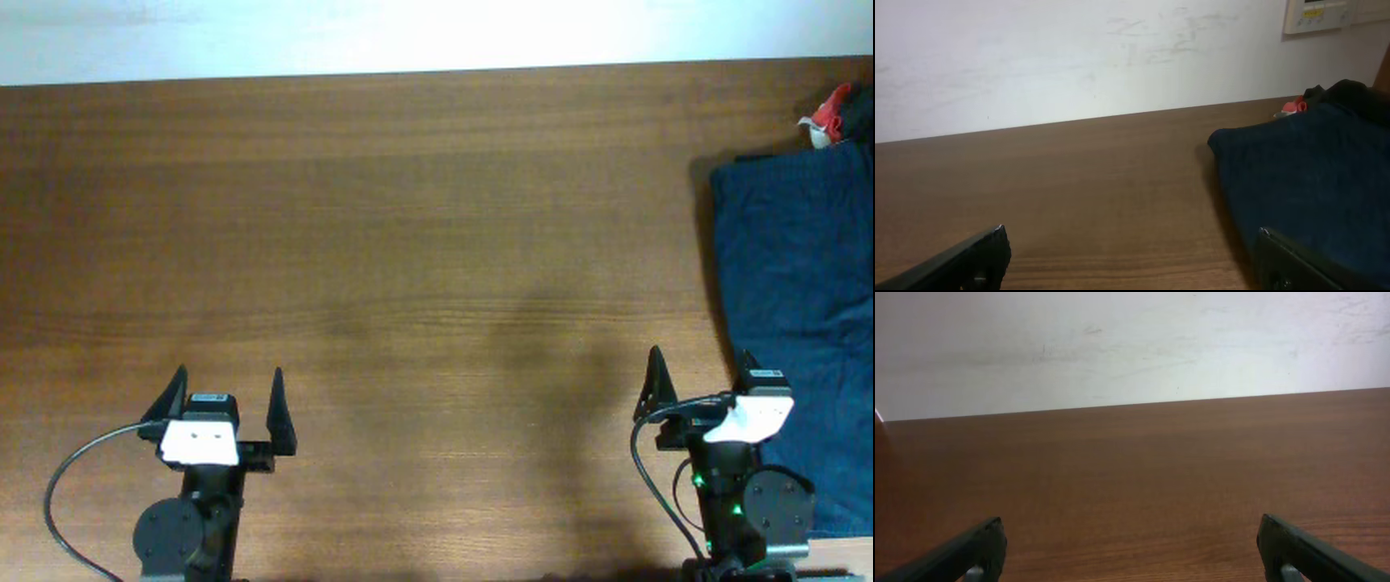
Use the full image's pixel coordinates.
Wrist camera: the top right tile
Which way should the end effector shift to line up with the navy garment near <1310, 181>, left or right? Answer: right
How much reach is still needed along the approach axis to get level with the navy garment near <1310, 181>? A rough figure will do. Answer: 22 centimetres
